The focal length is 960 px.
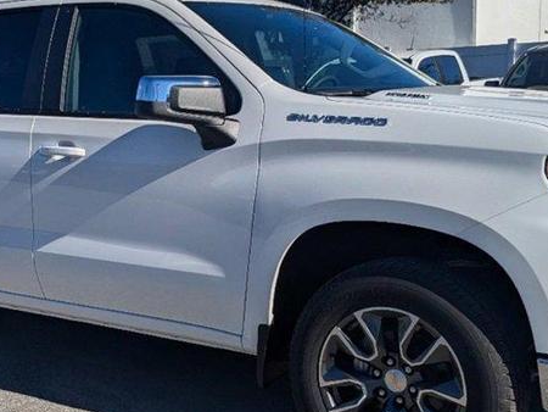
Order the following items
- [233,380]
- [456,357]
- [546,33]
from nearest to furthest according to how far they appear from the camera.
[456,357] → [233,380] → [546,33]

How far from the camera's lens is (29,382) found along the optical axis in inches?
198

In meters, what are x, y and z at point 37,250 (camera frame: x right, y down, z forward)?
(-1.13, 0.21, 4.49)

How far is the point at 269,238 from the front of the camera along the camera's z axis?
3.77 m

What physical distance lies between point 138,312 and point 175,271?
0.34 meters

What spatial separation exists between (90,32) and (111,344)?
202 cm

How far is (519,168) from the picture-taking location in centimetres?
330

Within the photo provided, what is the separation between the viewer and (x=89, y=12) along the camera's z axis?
458 cm

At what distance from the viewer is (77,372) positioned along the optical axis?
204 inches

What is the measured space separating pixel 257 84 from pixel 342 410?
134cm

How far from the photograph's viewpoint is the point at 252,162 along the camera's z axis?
3.83m

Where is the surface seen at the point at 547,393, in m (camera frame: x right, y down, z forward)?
(0.93, 0.64, 3.31)

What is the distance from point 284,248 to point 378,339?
0.50m

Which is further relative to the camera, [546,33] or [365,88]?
[546,33]

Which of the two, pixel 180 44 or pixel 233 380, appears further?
pixel 233 380

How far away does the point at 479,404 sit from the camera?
11.2 ft

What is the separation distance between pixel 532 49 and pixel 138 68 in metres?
9.55

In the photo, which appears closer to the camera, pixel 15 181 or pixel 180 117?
pixel 180 117

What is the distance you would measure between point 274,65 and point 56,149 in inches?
42.8

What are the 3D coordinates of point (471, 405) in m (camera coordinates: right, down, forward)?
(0.71, 0.71, 3.44)

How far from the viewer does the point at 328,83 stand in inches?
165

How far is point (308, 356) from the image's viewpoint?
12.3ft

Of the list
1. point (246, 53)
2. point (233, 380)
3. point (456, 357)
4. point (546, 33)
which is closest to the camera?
point (456, 357)
